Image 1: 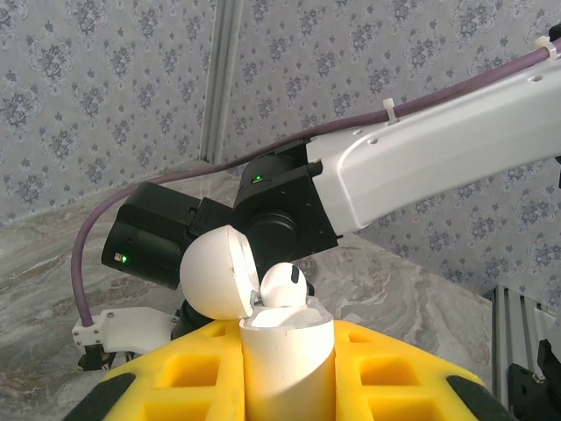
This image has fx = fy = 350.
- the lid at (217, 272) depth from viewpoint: 7 centimetres.
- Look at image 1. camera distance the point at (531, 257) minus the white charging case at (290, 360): 57 centimetres.
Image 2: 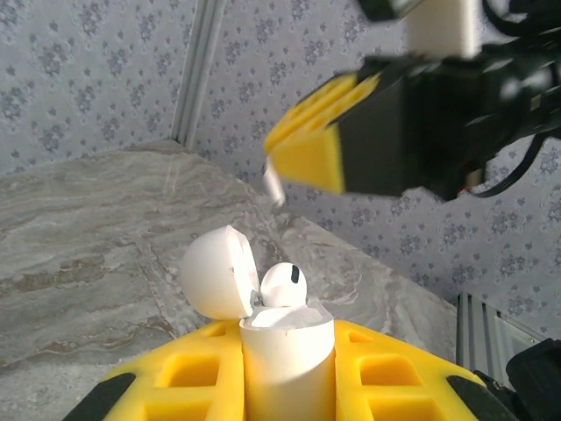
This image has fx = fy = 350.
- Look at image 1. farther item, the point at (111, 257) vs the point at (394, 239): The point at (394, 239).
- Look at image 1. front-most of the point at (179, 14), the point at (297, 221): The point at (297, 221).
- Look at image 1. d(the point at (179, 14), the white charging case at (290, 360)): 75 centimetres.
